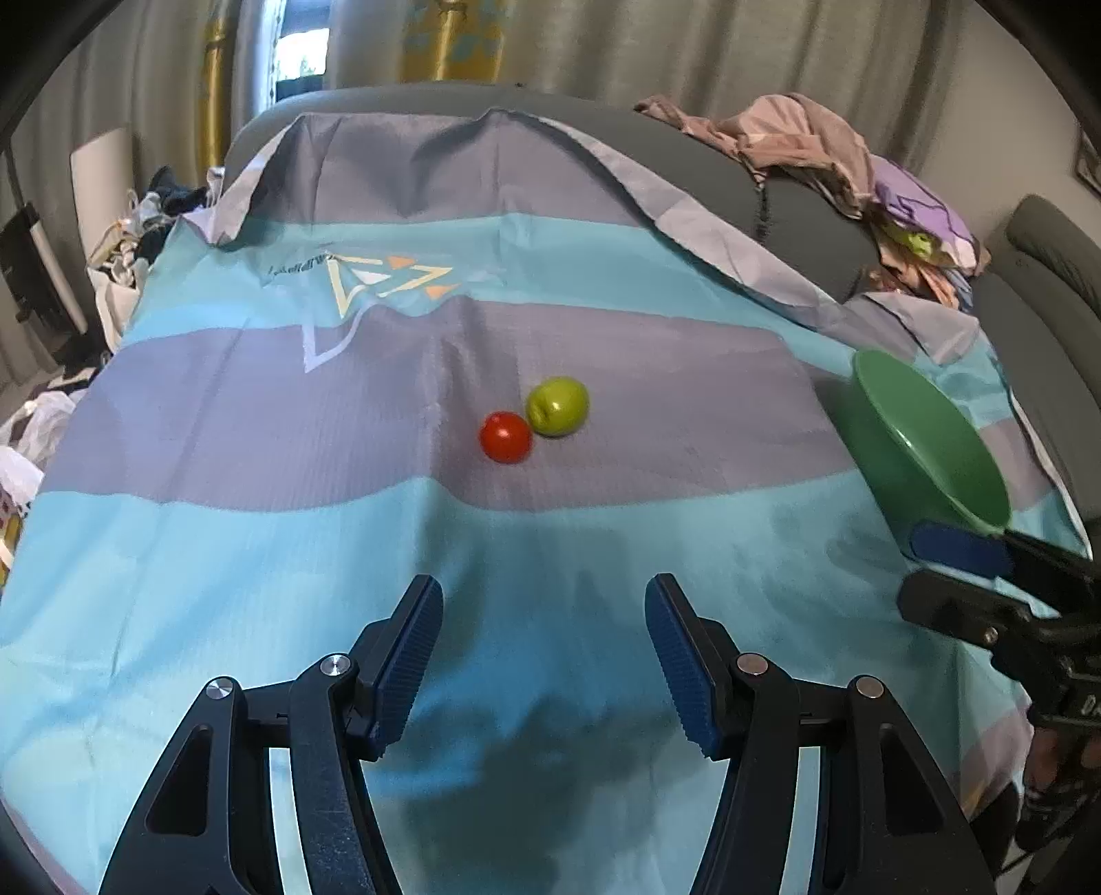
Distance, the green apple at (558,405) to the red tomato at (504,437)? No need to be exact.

0.04 m.

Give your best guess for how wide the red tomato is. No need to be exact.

0.03 m.

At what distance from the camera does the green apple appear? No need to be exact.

0.23 m.

